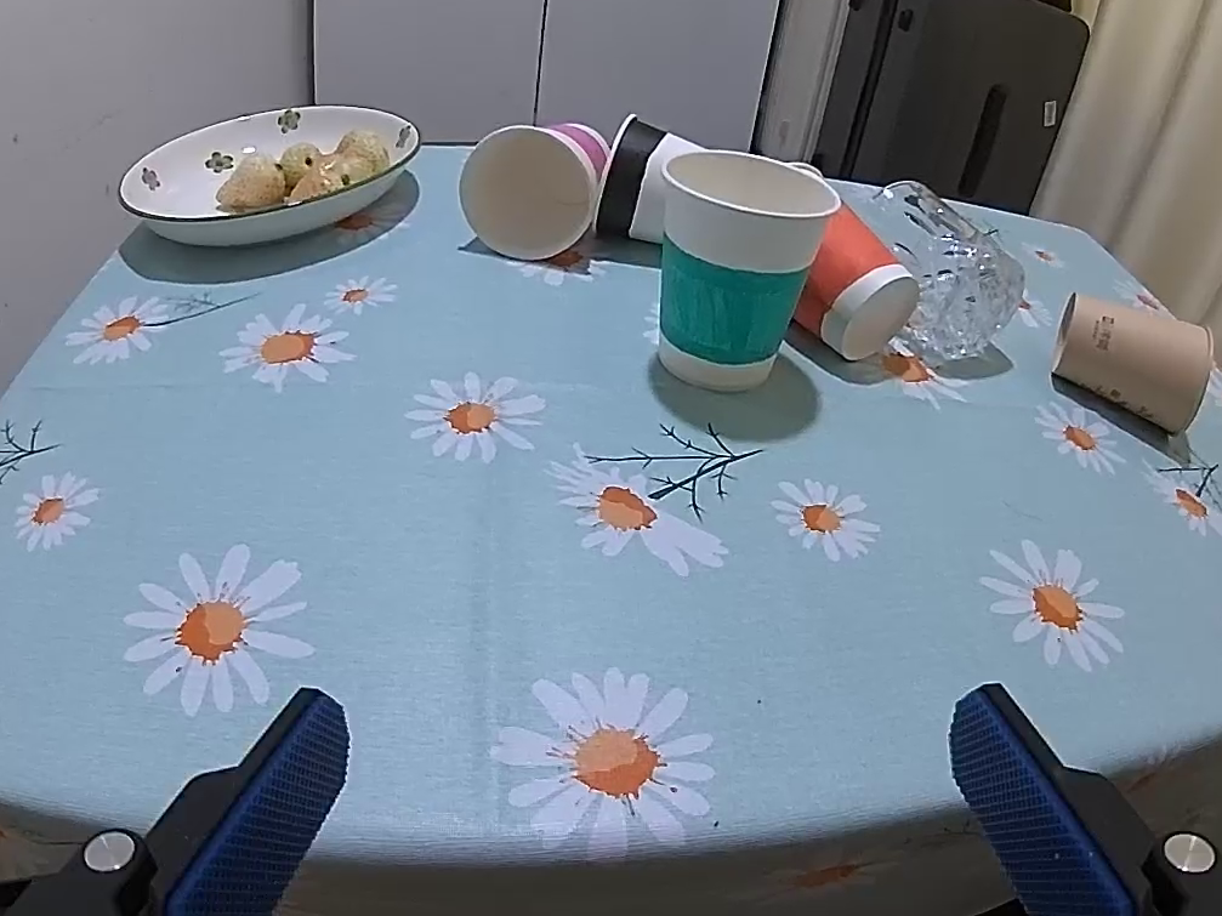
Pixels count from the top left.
Which way, right or left, would the teal-banded cup at pixel (748,221) travel in the picture if someone kicked it straight away from the plain brown paper cup at pixel (1146,363)?
left

If a plate must go to the right of both the plain brown paper cup at pixel (1146,363) and the teal-banded cup at pixel (748,221) in the image, which one must it go beside, the plain brown paper cup at pixel (1146,363) or the teal-banded cup at pixel (748,221)?
the plain brown paper cup

